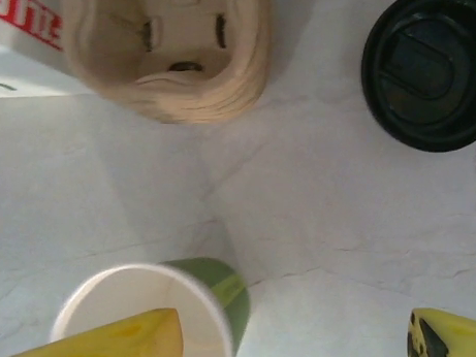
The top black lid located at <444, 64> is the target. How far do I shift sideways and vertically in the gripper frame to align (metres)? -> The alignment correction needed for the top black lid located at <444, 64> in gripper coordinates is 0.094 metres right and 0.025 metres up.
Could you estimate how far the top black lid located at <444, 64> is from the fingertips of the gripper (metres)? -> About 0.209 metres from the top black lid located at <444, 64>.
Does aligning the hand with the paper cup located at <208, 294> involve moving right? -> No.
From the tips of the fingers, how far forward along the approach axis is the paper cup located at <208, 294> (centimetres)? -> About 7.5 centimetres, forward only.
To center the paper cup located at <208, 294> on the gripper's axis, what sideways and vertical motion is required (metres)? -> To line the gripper up with the paper cup located at <208, 294> in its own frame, it should move 0.038 metres left and 0.058 metres down.
